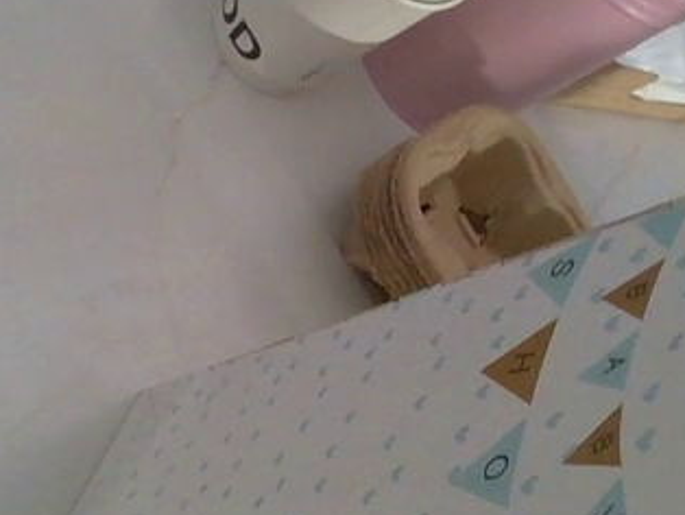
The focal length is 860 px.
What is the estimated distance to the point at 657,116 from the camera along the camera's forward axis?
0.620 meters

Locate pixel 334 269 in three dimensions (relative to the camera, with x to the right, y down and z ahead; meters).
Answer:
(-0.004, 0.006, 0.422)

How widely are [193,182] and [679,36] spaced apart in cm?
36.3

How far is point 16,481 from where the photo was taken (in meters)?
0.305

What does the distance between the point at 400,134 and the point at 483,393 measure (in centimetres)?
33.8

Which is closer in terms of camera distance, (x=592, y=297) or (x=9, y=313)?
(x=592, y=297)

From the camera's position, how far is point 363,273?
43.1 cm

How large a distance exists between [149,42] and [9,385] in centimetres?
17.3

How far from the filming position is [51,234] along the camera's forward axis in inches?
13.42

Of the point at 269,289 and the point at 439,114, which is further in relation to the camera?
the point at 439,114

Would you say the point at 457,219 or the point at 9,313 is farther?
the point at 457,219

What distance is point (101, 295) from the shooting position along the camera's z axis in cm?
34.6

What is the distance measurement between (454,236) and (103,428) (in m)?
0.193

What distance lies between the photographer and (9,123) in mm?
344

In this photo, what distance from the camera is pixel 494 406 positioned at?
0.482ft

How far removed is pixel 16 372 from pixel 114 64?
0.483 ft

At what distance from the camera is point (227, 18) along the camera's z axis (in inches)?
15.94

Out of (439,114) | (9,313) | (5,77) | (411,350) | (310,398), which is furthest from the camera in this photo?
(439,114)

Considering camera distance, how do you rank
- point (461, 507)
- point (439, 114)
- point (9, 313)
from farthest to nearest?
point (439, 114) → point (9, 313) → point (461, 507)

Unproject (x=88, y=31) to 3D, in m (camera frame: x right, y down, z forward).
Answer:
(-0.114, -0.102, 0.379)

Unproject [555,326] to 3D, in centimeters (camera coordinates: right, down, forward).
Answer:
(3.6, 1.2, 15.0)

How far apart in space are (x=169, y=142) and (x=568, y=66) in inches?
7.80

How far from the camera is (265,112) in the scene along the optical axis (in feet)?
1.393
